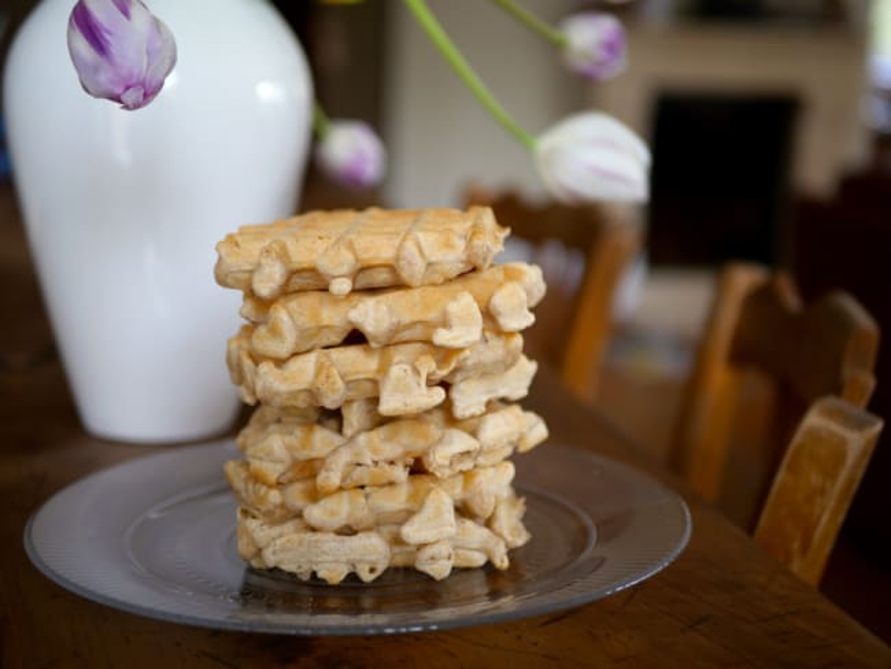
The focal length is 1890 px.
Any idea how far the golden brown waffle located at (385, 447) is from the top waffle located at (357, 251)? Give it in centimetres. Leave out the unit.
Answer: 7.7
Guess how far the glass plate located at (206, 579) is from the lens. Give it in centimetres. Leave out the unit.
Answer: 72.8
dist pixel (289, 505) to the glass plate located at (206, 579)? Give it in centimetres. Leave out the unit.
Answer: 4.3
depth of the golden brown waffle located at (385, 447)
Give it in centimetres. Leave out the unit.
Answer: 73.0
